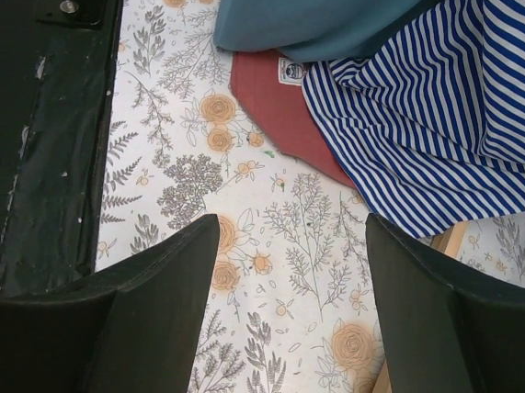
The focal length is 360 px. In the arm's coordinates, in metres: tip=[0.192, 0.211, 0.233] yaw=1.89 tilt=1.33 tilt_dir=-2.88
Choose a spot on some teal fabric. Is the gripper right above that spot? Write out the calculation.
Teal fabric: pixel (317, 6)
Spot straight below the gripper: (244, 294)
Offset right in the image: about 0.044 m
Offset up in the image: about 0.251 m
Image right, in the arm's axes = (cos(yaw), sin(yaw)) = (cos(1.89), sin(1.89)) = (-0.314, 0.949)
Image up, in the arm's axes = (-sin(yaw), cos(yaw)) = (-0.949, -0.314)
Move = offset right * image right + offset up * image up = 0.044 * (-0.314, 0.949) + 0.251 * (-0.949, -0.314) = (-0.252, -0.037) m
Goal = tip + move = (0.192, 0.211) + (-0.252, -0.037) = (-0.060, 0.174) m
Distance to move = sqrt((-0.252)^2 + (-0.037)^2) = 0.255 m
Lined up (within 0.02 m)? 0.255 >= 0.02, so no
